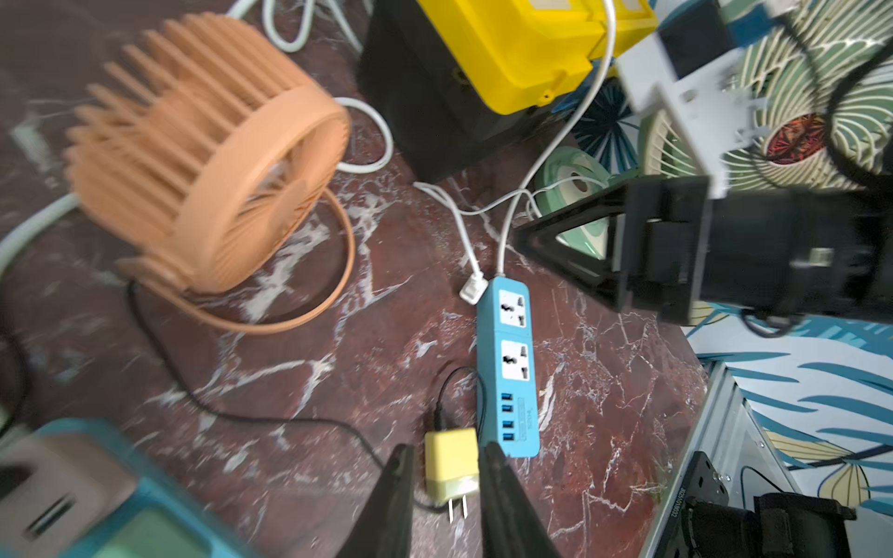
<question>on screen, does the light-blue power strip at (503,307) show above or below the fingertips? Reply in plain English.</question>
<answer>The light-blue power strip at (503,307) appears above the fingertips in the photo.</answer>
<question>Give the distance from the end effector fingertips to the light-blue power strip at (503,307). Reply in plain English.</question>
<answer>It's 24.2 cm.</answer>
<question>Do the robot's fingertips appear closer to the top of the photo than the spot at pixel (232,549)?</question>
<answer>Yes.</answer>
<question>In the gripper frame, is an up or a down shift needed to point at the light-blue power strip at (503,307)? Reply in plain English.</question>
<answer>It's down.</answer>
